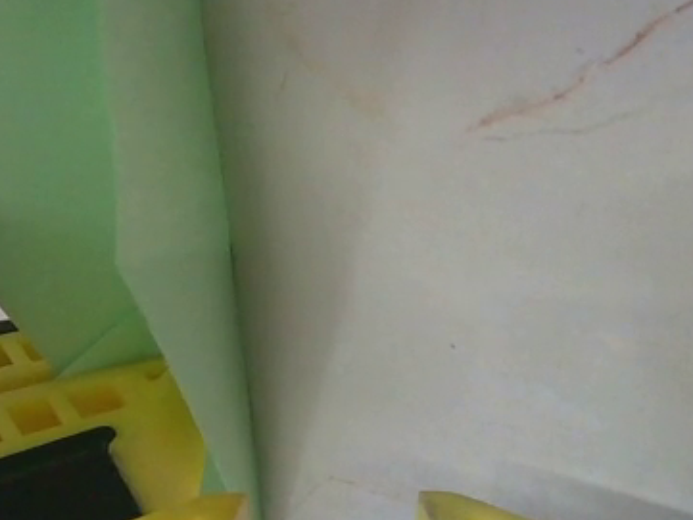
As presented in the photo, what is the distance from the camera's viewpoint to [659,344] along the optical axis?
0.096 metres

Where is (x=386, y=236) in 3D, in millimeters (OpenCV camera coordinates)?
(6, -4, 124)

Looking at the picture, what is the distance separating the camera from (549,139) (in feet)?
0.317

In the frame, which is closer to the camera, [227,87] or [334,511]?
[227,87]

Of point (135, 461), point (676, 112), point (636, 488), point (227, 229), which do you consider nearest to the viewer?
point (676, 112)

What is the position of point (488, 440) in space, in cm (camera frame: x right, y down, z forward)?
(2.3, 2.9, 12.3)

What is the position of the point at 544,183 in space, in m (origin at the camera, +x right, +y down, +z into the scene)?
(0.026, -0.010, 0.099)

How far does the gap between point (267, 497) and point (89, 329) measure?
6.4 cm

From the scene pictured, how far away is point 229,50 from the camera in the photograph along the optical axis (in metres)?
0.135

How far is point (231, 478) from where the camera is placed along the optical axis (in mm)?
167

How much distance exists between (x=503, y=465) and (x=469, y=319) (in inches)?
1.00

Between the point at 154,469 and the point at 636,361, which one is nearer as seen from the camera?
the point at 636,361

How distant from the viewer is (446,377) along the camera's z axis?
0.410 feet

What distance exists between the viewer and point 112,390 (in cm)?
14.5

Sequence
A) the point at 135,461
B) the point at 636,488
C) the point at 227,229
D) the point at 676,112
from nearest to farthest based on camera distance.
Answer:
the point at 676,112
the point at 636,488
the point at 135,461
the point at 227,229

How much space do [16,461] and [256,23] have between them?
0.269ft

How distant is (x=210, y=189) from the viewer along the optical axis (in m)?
0.146

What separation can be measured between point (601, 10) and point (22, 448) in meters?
0.108

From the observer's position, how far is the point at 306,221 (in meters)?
0.137

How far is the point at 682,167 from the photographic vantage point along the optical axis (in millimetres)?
86

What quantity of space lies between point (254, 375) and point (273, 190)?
0.159 ft

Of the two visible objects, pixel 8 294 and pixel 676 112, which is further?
pixel 8 294

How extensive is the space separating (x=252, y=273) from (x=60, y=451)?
51 mm
